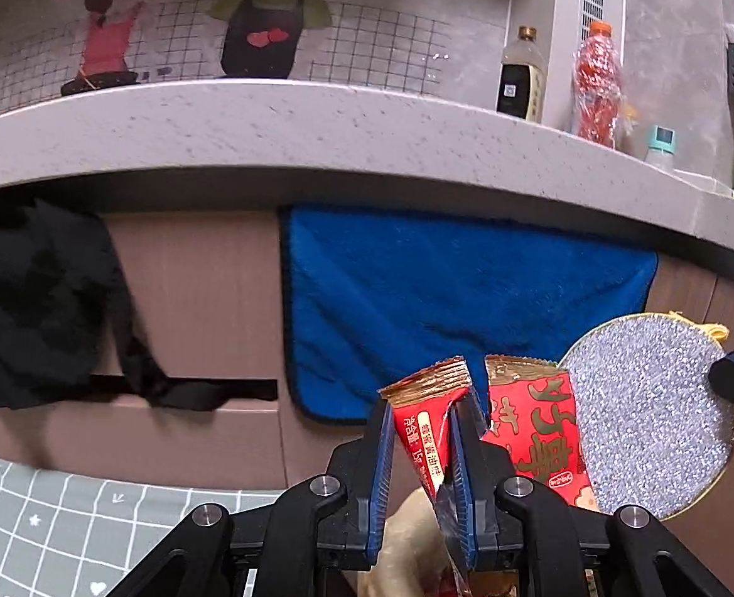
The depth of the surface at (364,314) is 271 mm.
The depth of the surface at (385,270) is 267 mm.
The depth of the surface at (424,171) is 233 mm.
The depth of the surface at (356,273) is 263 mm.
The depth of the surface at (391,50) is 710 mm.
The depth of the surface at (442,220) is 266 mm.
